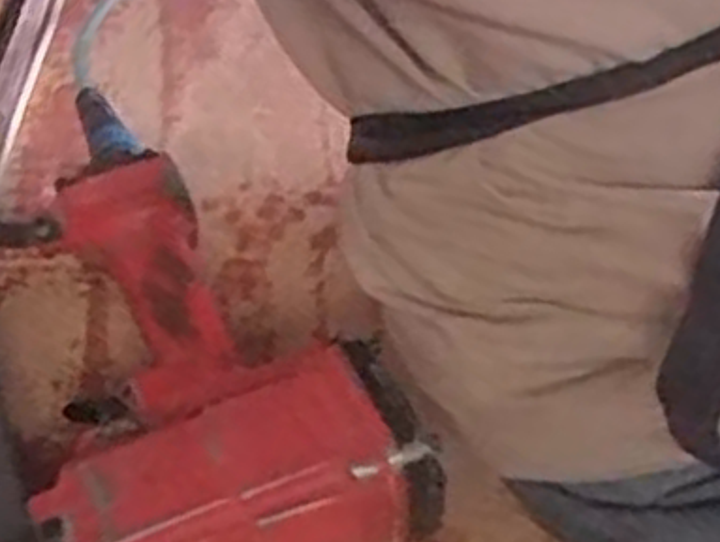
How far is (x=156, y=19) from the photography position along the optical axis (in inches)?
33.42

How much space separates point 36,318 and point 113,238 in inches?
2.81

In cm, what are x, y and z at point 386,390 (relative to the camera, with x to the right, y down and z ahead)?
(1.1, 5.1, 51.4)

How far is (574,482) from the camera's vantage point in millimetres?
482

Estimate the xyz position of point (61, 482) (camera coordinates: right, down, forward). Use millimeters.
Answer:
(-127, 90, 496)

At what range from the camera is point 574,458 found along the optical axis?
0.476m

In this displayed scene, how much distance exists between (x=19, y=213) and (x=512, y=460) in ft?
1.198

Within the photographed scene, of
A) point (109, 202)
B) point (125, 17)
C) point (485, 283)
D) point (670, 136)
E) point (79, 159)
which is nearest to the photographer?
point (670, 136)

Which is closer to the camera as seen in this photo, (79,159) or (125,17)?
(79,159)

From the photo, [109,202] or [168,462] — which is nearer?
[168,462]

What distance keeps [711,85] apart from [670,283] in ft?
0.241

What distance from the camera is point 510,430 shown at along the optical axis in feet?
1.572

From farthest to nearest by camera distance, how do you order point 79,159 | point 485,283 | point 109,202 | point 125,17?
point 125,17
point 79,159
point 109,202
point 485,283

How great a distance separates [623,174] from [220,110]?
0.405 metres

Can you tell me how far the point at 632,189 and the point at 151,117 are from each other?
0.421m

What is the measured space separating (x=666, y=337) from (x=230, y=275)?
287mm

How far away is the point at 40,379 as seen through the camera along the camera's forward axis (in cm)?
61.0

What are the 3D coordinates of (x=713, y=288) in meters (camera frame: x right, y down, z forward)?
(0.116, 0.006, 0.413)

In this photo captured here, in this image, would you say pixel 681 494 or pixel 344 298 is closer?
pixel 681 494

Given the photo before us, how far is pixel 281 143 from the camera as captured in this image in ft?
2.457

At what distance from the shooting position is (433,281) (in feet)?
1.515

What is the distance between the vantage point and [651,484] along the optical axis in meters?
0.469

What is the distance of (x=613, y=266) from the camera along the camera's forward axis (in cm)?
44.0
